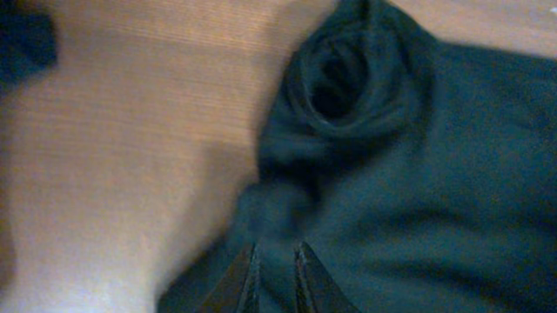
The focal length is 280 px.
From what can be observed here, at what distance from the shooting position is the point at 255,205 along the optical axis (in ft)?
0.78

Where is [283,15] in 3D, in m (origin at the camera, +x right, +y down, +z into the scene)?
(0.004, -0.128, 0.255)

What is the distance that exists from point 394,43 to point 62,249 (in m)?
0.34

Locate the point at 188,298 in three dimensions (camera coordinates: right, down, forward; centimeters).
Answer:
(-7.8, 12.1, 24.0)

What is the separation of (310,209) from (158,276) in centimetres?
14.0

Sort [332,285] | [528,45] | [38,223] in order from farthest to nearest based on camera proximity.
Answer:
[528,45] → [38,223] → [332,285]

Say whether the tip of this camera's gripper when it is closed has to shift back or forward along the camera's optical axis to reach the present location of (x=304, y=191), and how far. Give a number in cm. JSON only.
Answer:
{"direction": "forward", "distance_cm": 14.8}

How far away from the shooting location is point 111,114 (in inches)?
9.38

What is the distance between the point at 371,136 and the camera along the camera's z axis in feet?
0.84

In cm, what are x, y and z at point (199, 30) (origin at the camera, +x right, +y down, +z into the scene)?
(-7.0, -11.1, 24.7)

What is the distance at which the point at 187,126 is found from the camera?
0.801ft

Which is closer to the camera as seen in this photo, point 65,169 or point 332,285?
point 332,285

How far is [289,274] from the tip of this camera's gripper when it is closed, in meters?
0.15

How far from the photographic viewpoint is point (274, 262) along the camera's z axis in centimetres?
23.5

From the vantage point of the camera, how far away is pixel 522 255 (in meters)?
0.27

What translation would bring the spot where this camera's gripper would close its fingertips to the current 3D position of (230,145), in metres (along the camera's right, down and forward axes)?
(-0.042, -0.044, 0.152)

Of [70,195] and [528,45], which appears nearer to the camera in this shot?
[70,195]

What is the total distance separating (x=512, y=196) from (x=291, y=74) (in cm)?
24.4

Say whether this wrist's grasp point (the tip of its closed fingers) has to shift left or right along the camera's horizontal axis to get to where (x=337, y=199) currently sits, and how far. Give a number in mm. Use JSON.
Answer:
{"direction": "right", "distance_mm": 50}

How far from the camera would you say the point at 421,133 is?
0.861 feet

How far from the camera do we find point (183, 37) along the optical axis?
9.68 inches

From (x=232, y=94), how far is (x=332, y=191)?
0.397 feet

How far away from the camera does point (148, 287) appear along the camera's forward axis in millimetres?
238

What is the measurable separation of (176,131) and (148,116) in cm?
2.7

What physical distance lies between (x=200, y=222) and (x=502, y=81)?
0.32 metres

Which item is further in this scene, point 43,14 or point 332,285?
point 43,14

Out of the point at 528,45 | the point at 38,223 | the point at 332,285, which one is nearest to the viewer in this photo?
the point at 332,285
